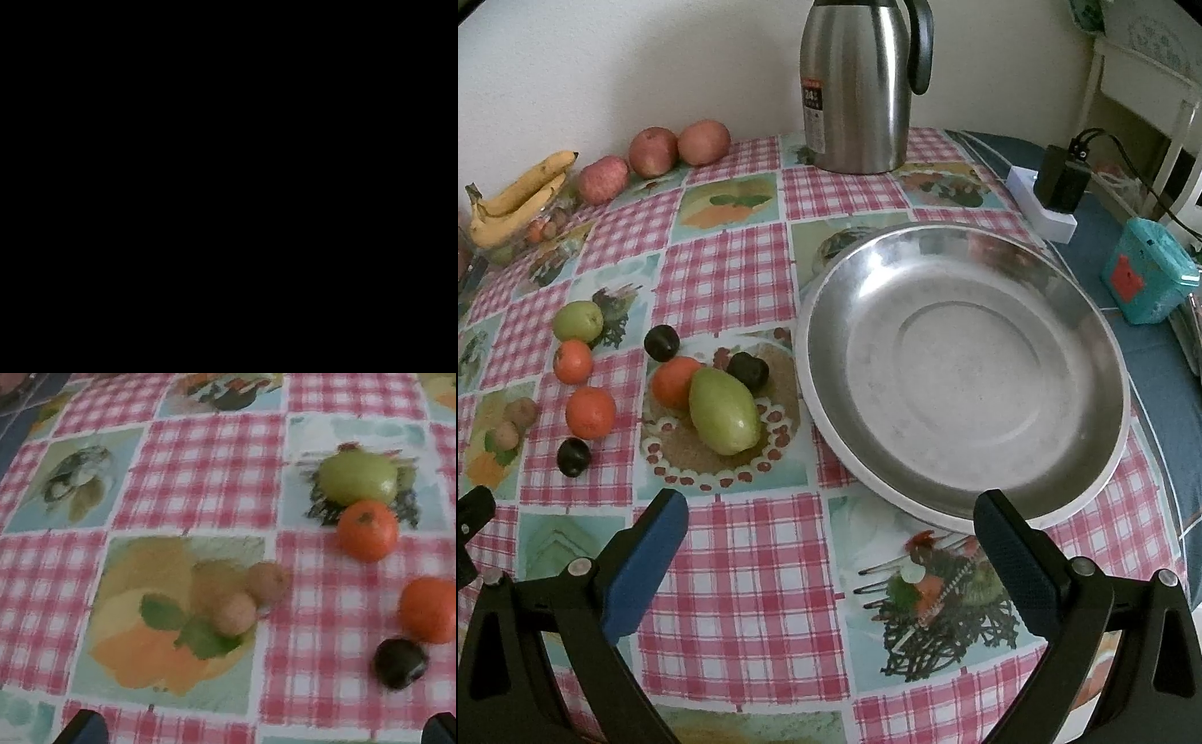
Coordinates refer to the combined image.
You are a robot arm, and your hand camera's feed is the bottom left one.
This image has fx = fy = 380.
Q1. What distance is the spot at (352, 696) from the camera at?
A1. Roughly 18.4 cm.

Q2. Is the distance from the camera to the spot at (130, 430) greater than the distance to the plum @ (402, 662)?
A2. yes

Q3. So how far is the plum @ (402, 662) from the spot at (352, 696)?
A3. Looks like 3.3 cm.

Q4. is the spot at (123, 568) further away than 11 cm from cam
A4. yes

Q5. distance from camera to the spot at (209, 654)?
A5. I'd estimate 21.3 cm.

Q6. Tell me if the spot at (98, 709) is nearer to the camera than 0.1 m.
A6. no

